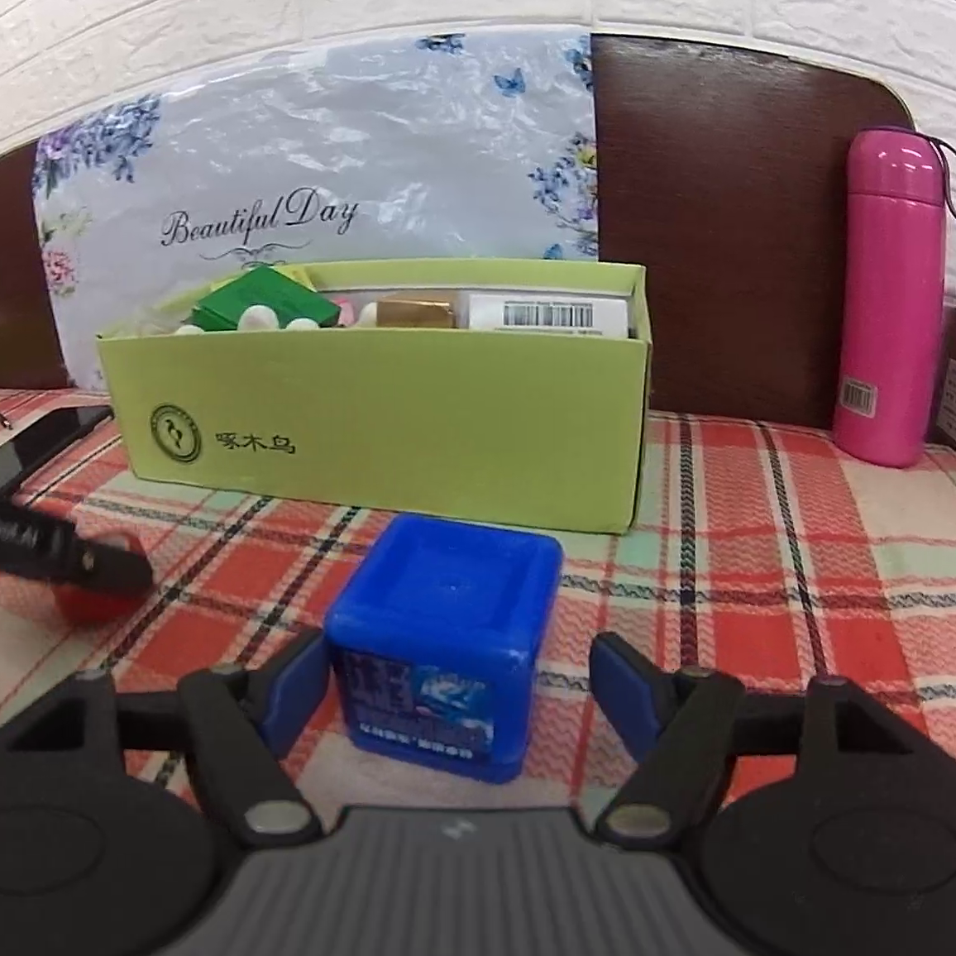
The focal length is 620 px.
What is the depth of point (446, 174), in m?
0.35
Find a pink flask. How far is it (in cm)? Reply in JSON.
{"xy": [894, 169], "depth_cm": 23.8}
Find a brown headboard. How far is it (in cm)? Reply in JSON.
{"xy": [719, 147], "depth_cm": 30.5}
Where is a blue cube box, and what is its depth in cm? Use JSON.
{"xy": [435, 633], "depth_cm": 12.9}
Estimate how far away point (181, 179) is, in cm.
39.3
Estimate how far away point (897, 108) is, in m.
0.26
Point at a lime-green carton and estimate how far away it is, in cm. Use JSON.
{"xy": [489, 427], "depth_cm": 25.1}
